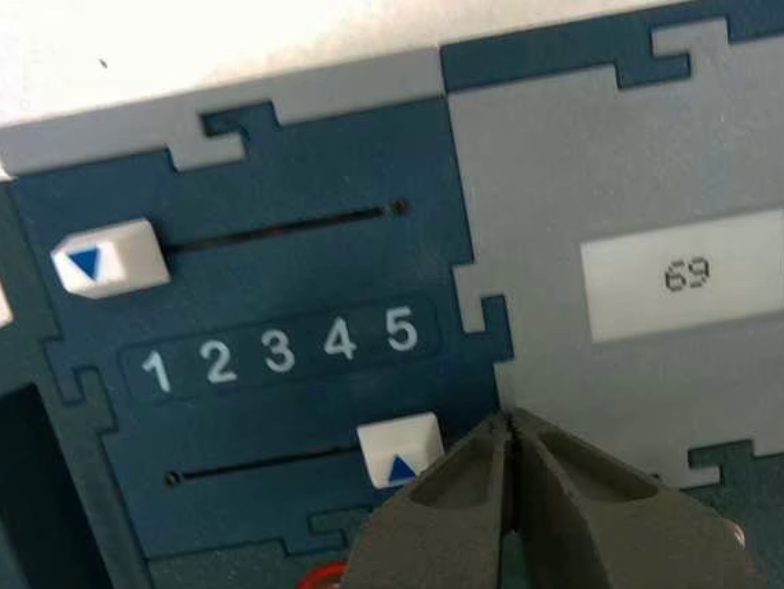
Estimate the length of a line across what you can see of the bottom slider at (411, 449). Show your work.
True size ~ 2.0 cm
Edge pixels: (364, 459), (442, 443)
Size in pixels = sqrt((442 - 364)**2 + (459 - 443)**2) = 80 px
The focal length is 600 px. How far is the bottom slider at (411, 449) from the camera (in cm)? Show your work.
Depth = focal length * true size / size in pixels = 600 * 2.0 / 80 = 15.0 cm
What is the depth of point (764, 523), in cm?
15.7
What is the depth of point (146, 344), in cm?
14.1
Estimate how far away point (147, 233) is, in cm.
12.9
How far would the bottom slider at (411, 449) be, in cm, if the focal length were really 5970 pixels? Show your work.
Depth = focal length * true size / size in pixels = 5970 * 2.0 / 80 = 149.2 cm
